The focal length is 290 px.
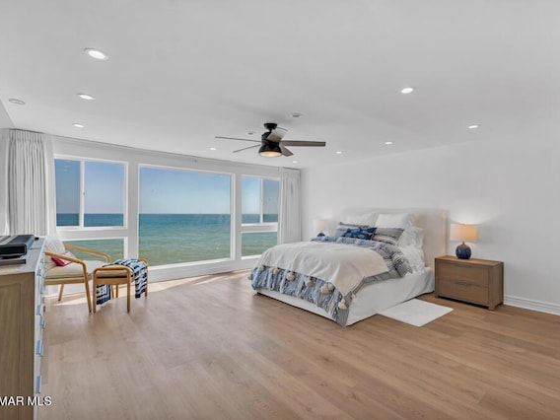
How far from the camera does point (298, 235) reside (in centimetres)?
726

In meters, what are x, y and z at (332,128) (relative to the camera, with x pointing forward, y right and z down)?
(3.70, 0.68, -1.03)

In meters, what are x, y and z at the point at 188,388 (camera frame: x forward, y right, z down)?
(2.17, -0.66, 1.30)

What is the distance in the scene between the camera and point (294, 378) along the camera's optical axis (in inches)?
90.0

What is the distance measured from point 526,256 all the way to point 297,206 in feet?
14.9

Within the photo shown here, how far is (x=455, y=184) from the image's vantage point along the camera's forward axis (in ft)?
14.8

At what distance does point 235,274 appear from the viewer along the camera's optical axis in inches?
236

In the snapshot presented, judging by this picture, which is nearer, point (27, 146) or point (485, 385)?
point (485, 385)

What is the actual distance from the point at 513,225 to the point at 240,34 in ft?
14.0

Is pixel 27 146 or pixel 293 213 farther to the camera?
pixel 293 213

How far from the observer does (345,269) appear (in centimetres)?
349

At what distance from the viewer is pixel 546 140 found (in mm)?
3636

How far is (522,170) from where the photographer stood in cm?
384

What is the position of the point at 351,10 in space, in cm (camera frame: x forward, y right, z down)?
(153, 38, -105)

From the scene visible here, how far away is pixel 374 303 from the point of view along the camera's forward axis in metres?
3.63

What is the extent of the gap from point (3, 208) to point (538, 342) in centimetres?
635

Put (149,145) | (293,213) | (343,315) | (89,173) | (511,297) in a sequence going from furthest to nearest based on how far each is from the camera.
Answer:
(89,173)
(293,213)
(149,145)
(511,297)
(343,315)

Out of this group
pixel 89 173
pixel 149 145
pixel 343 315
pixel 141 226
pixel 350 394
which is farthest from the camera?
pixel 141 226

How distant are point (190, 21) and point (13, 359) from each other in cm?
194

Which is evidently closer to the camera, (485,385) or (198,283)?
(485,385)

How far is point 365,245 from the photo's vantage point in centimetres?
435

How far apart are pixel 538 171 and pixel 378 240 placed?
2.27 m

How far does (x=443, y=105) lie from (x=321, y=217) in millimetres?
4150
